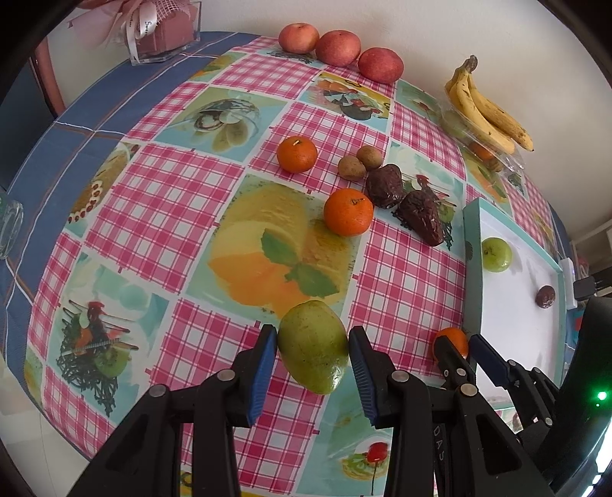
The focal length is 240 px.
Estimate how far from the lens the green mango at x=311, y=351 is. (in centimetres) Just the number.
10.9

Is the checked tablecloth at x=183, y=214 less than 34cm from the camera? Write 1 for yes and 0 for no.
1

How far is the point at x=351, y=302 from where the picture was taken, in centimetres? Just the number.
17.6

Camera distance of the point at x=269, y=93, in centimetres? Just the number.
22.6

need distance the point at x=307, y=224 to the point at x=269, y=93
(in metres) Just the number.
0.189

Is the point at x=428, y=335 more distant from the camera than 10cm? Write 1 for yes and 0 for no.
1

